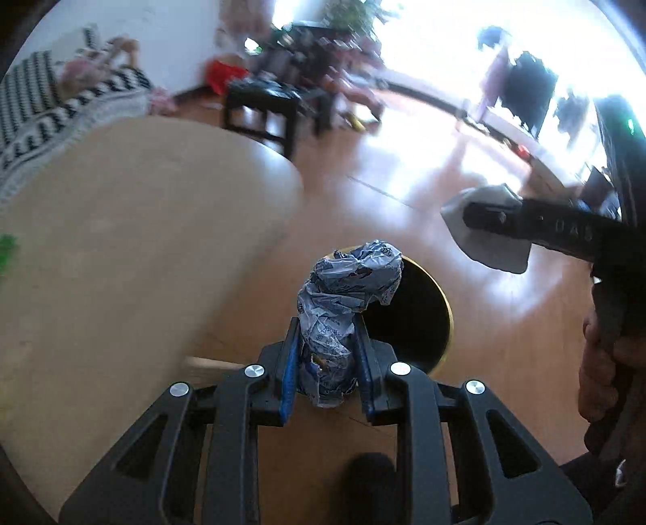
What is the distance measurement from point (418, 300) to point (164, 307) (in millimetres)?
419

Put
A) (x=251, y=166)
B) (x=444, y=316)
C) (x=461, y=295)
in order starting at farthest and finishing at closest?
(x=461, y=295) > (x=444, y=316) > (x=251, y=166)

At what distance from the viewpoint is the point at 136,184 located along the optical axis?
0.185m

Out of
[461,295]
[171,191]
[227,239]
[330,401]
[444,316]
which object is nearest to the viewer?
[330,401]

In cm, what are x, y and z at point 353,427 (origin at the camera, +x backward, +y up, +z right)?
(-46.1, -36.8, 6.6)

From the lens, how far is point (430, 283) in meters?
0.411

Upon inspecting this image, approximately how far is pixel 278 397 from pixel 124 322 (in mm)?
117

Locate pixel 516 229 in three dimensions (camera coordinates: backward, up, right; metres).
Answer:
(-0.120, 0.020, 0.121)

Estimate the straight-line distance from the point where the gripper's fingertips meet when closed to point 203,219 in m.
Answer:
0.118

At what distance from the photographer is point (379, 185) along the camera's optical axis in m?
1.003

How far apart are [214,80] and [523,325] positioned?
252.4cm

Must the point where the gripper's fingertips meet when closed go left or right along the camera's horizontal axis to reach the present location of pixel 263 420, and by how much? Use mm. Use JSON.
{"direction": "left", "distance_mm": 18}

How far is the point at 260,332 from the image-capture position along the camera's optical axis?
567mm

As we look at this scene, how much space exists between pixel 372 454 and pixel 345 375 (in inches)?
19.00

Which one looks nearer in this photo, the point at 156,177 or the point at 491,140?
the point at 156,177

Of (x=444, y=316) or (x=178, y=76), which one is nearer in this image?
(x=444, y=316)

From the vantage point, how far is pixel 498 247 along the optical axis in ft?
0.489

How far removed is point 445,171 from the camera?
123.1 centimetres

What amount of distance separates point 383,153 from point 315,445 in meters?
1.290

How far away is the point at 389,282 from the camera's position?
0.118m

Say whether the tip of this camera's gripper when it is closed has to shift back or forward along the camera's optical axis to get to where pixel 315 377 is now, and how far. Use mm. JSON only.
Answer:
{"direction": "back", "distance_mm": 30}

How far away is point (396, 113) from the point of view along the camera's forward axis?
177.0cm

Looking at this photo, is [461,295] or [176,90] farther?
[176,90]

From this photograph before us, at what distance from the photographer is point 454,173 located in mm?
1249

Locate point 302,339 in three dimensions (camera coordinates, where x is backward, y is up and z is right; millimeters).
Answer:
(-104, -33, -9)

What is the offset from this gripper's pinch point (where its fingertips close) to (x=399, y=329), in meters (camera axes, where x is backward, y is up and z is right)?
(-0.377, -0.111, 0.163)

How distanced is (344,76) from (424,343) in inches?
52.68
